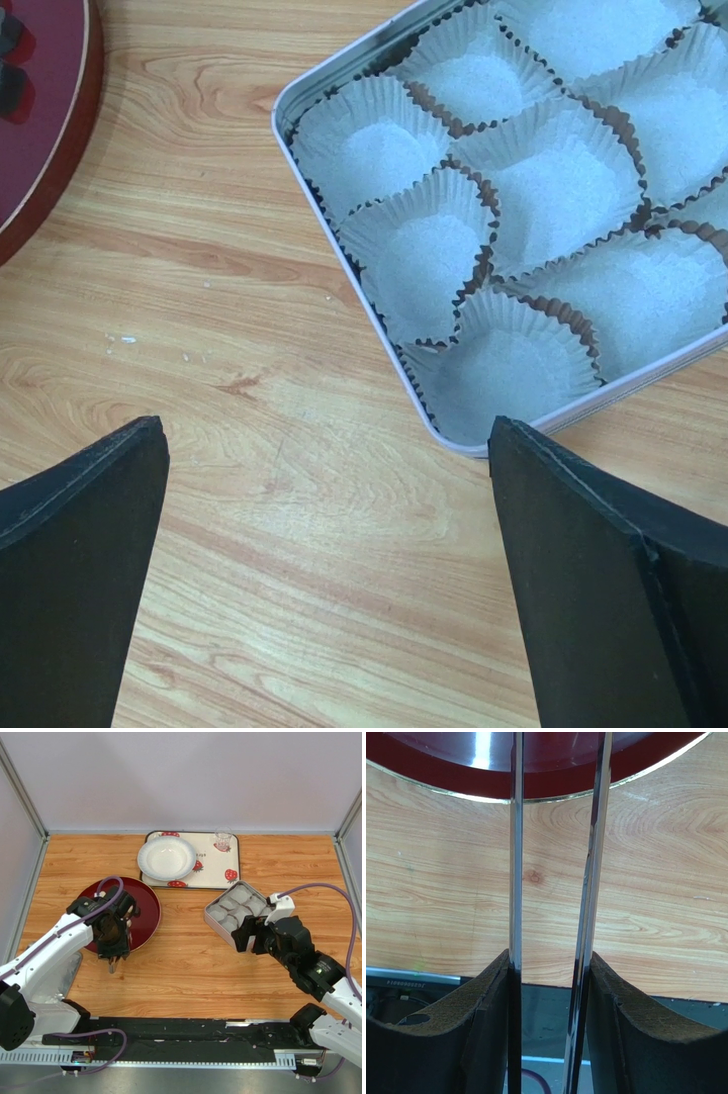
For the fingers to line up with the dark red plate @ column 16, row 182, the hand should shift 19.4 cm left.
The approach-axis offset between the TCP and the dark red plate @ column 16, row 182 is 26.0 cm.
